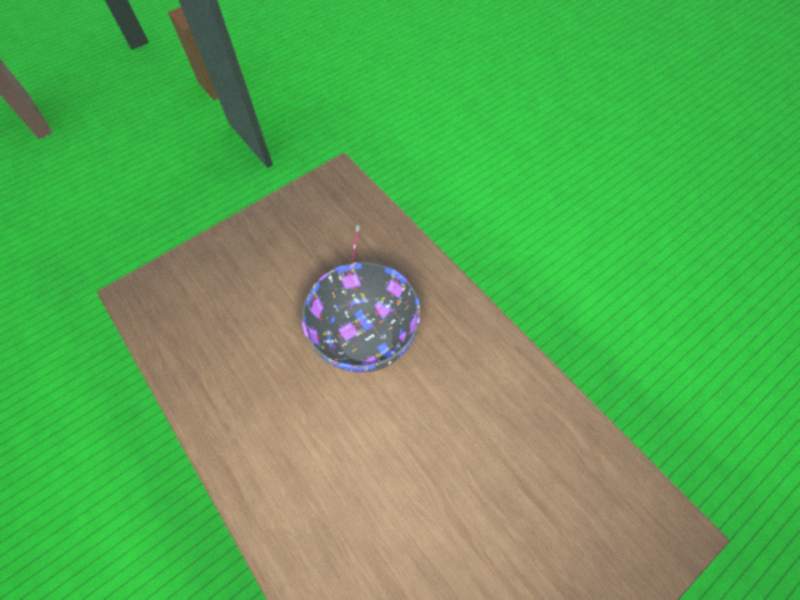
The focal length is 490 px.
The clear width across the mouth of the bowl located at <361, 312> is 20 cm.
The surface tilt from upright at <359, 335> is 90 deg.
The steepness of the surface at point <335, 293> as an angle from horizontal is 66 deg.
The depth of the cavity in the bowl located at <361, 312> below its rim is 10 cm.
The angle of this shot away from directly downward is 28 deg.
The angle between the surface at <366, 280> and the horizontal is 69 deg.
